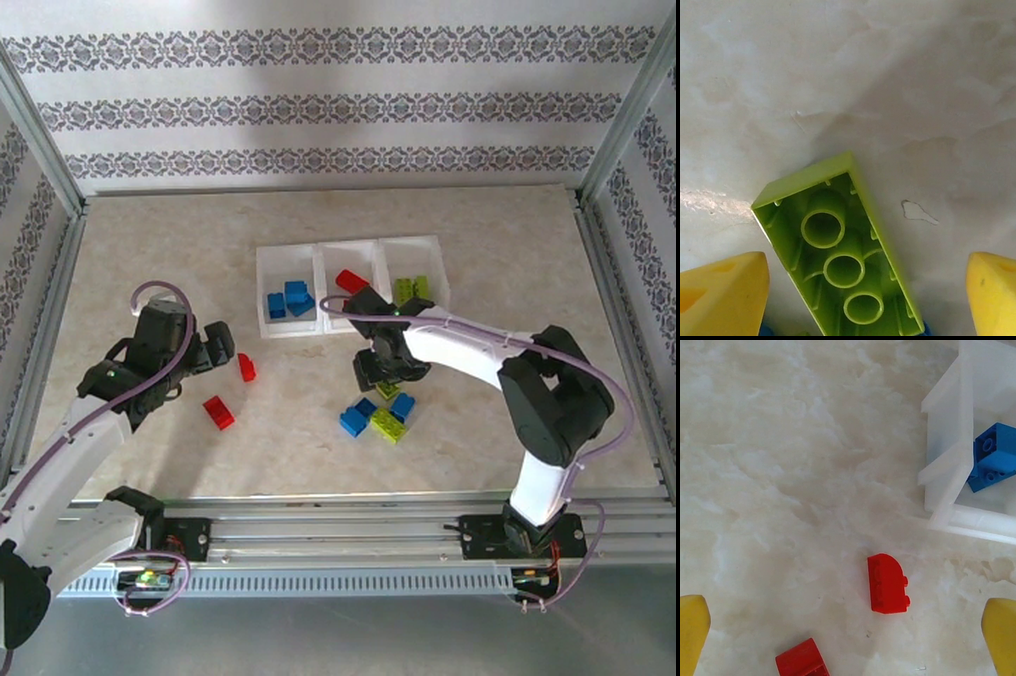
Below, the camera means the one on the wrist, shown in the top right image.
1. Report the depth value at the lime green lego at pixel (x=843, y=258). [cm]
About 11.0 centimeters.
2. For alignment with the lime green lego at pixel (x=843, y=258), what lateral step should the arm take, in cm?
Probably 0.9 centimeters left.
